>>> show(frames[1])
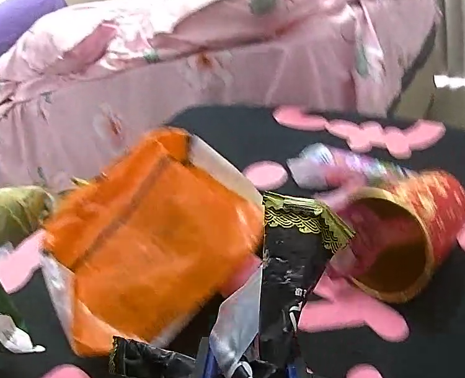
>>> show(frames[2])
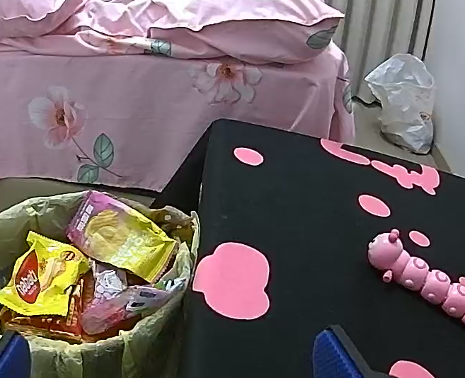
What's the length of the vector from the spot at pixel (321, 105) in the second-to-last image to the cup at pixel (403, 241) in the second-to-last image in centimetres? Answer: 36.4
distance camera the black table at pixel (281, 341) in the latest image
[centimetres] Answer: 30.0
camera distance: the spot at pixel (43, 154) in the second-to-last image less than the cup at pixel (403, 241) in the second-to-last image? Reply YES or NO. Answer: NO.
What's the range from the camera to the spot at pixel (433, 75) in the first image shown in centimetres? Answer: 169.2
